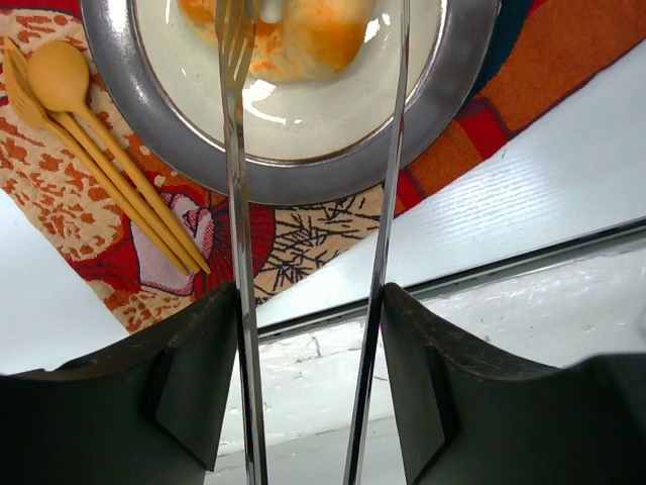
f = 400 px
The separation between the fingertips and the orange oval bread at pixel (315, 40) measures 13 centimetres.
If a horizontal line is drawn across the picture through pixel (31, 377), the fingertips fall above it.
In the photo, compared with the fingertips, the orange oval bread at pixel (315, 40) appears higher.
